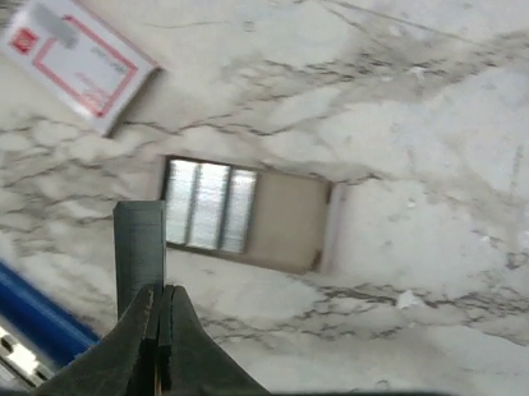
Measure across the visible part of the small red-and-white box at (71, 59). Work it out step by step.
Real size ≈ 3.7 cm
Opposite edges: (49, 88), (102, 22)
Size in pixels = sqrt((102 - 49)^2 + (88 - 22)^2) = 85 px
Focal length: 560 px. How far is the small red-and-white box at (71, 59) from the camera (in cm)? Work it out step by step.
Depth = focal length * real size / size in pixels = 560 * 3.7 / 85 = 24.4 cm
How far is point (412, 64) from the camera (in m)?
0.22
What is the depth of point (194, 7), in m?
0.24
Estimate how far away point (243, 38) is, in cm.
23.7
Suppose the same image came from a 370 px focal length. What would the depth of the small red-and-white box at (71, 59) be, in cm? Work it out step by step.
Depth = focal length * real size / size in pixels = 370 * 3.7 / 85 = 16.1 cm
